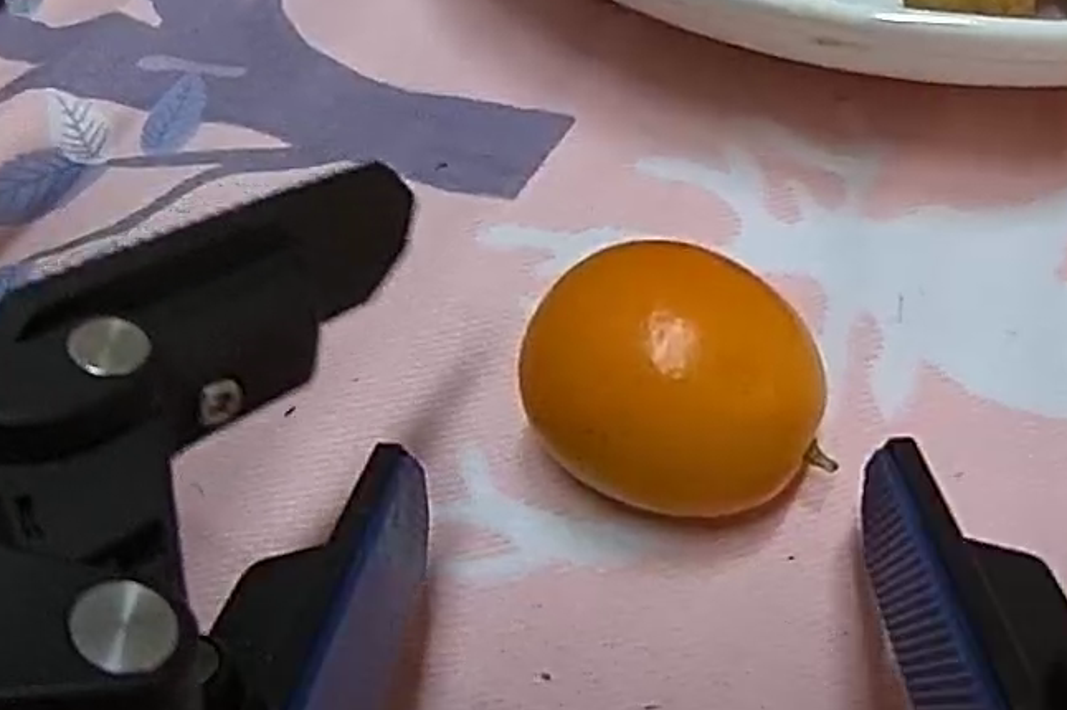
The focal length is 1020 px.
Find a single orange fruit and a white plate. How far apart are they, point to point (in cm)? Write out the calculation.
Single orange fruit: pixel (676, 378), depth ≈ 12.4 cm
White plate: pixel (998, 60), depth ≈ 15.6 cm
Offset across the image ≈ 6.9 cm
Depth offset = 15.6 - 12.4 = 3.2 cm
Straight-line distance = √(offset across the image² + depth offset²) = √(6.9² + 3.2²) = 7.6 cm
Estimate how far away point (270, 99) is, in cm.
20.4
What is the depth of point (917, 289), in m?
0.160
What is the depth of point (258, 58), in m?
0.213
